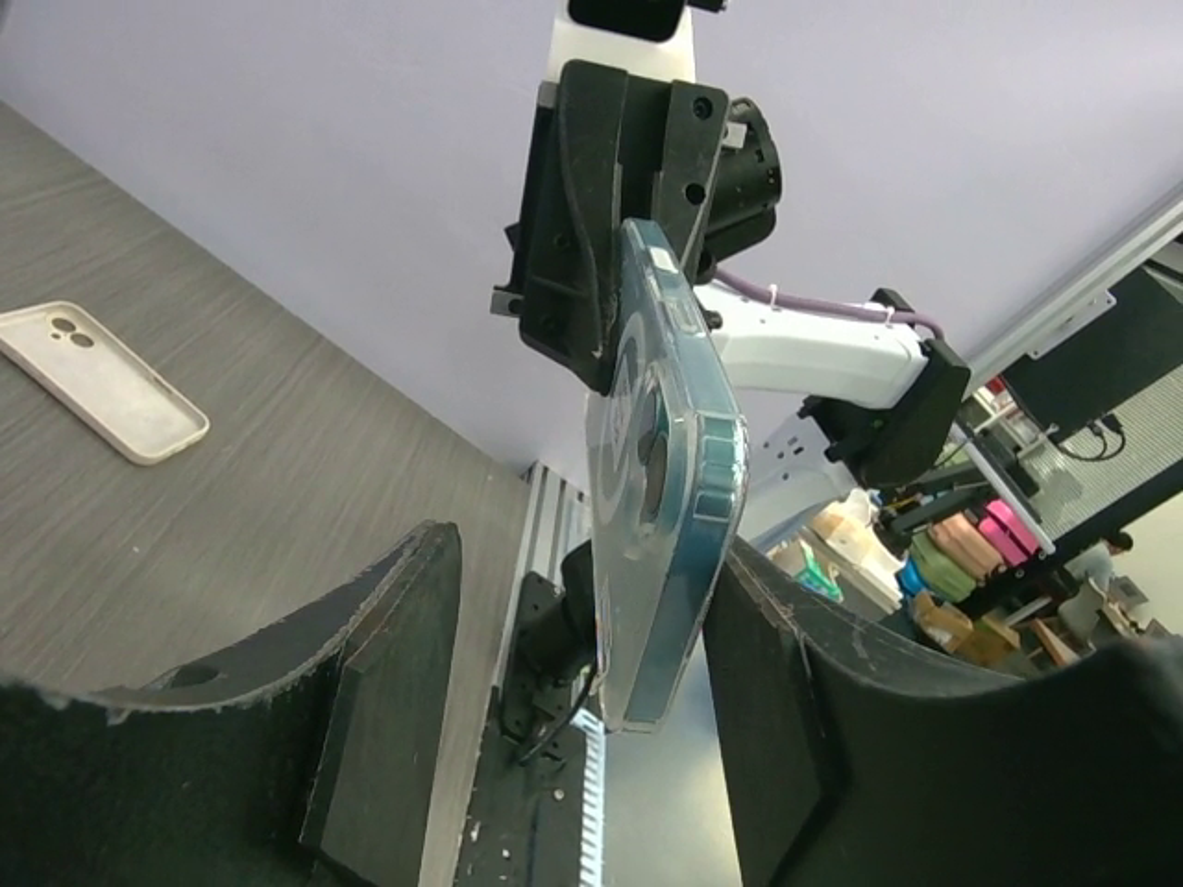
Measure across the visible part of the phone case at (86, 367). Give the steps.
Actual span ≈ 15.5 cm
Edges: (19, 310), (180, 448)
Span in pixels = √((180 - 19)² + (448 - 310)²) = 212 px
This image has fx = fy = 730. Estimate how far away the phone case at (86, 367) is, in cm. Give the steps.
Distance = focal length × actual span / span in pixels = 730 × 15.5 / 212 = 53.4 cm
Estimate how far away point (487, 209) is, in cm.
76.4
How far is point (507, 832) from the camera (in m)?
0.532
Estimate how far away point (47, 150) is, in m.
0.684
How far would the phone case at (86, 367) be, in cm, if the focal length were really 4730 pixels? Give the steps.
Distance = focal length × actual span / span in pixels = 4730 × 15.5 / 212 = 345.8 cm
